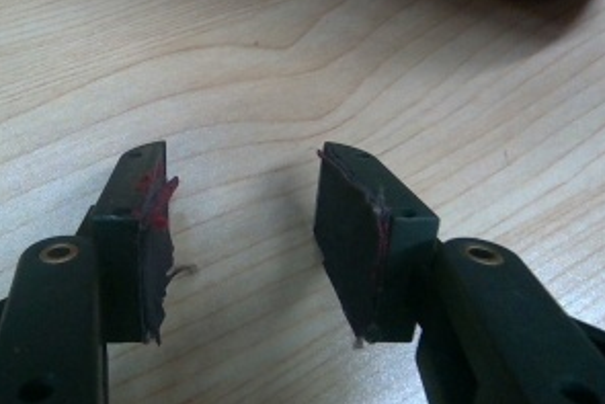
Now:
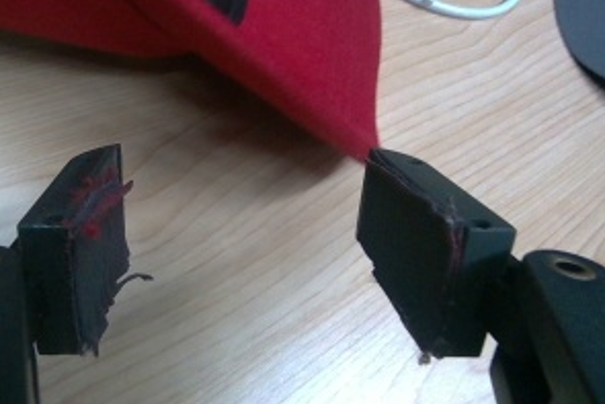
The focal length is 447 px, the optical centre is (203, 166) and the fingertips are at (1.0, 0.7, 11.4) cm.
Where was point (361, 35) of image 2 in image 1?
out of view
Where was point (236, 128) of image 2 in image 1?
out of view
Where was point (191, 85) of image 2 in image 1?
out of view
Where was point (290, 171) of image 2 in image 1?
[501, 35]
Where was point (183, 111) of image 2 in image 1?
out of view
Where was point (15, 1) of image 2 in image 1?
out of view
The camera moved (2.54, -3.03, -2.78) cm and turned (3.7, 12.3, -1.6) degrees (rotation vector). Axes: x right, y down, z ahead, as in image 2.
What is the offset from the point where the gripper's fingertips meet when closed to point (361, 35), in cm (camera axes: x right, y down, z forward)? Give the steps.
Same point in image 1: out of view, so can't triangulate
Depth ≈ 21.1 cm
Right of the camera = (x − centre x) × depth ÷ focal length = (361 − 203) × 21.1 ÷ 447 = 7.5 cm
Down from the camera = (y − centre y) × depth ÷ focal length = (35 − 166) × 21.1 ÷ 447 = -6.2 cm
Offset = (right, down, depth) − fingertips = (7.5, -6.2, 21.1) − (1.0, 0.7, 11.4) = (6.5, -6.9, 9.7) cm
Would closing now pinch that exact spot? no
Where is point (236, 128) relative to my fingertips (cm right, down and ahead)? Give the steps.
Same point in image 1: out of view, so can't triangulate
Depth ≈ 18.4 cm
Right of the camera = (x − centre x) × depth ÷ focal length = (236 − 203) × 18.4 ÷ 447 = 1.4 cm
Down from the camera = (y − centre y) × depth ÷ focal length = (128 − 166) × 18.4 ÷ 447 = -1.6 cm
Offset = (right, down, depth) − fingertips = (1.4, -1.6, 18.4) − (1.0, 0.7, 11.4) = (0.4, -2.3, 7.0) cm
Would closing now pinch that exact spot? no
